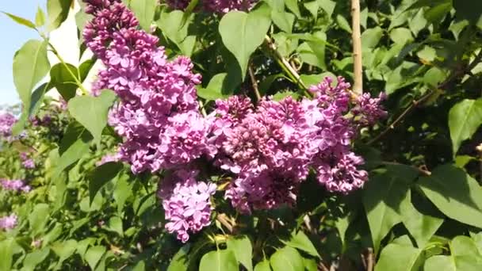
Could a parallel gripper set to 4.6 cm close around the purple lilac flower cluster at [293, 144]? Answer in JSON.
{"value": false}
How far is the purple lilac flower cluster at [293, 144] located from the green leaf at [386, 200] (centimeters)? Answer in JSON.
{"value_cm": 9.0}
